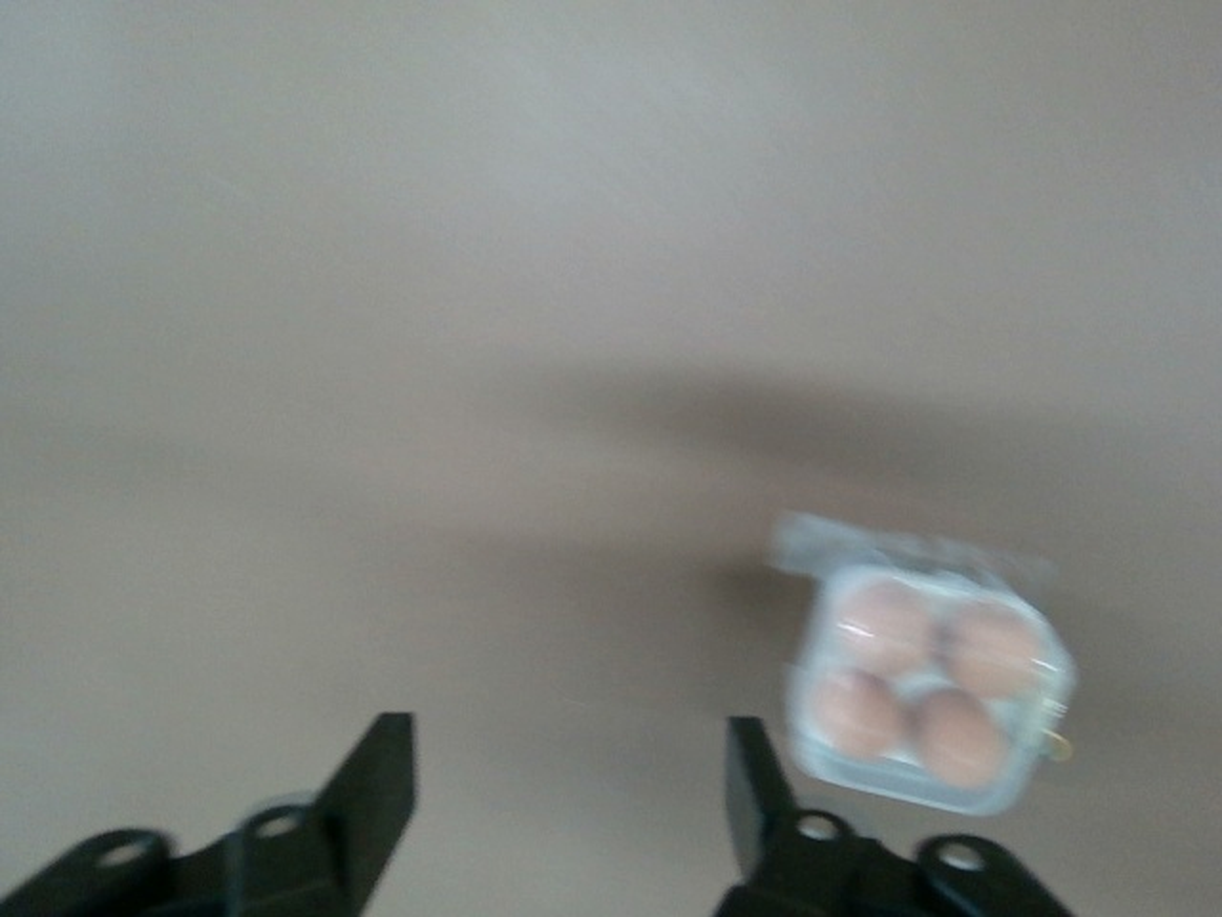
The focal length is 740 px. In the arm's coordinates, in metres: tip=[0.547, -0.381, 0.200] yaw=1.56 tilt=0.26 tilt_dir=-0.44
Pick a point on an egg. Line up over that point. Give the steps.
Egg: at (961, 744)
Spot straight below the gripper: (641, 458)
Gap right in the picture ≈ 0.148 m
Gap up in the picture ≈ -0.116 m
Picture right, in the arm's axes = (cos(yaw), sin(yaw)) = (cos(1.56), sin(1.56)) = (0.011, 1.000)
Picture up, in the arm's axes = (-sin(yaw), cos(yaw)) = (-1.000, 0.011)
Move = gap right × picture right + gap up × picture up = 0.148 × (0.011, 1.000) + (-0.116) × (-1.000, 0.011) = (0.118, 0.147) m
Target = tip + move = (0.547, -0.381) + (0.118, 0.147) = (0.665, -0.234) m
Length of the move = √(0.118² + 0.147²) = 0.189 m
Lined up before moving (within 0.02 m)? 0.189 ≥ 0.02, so no
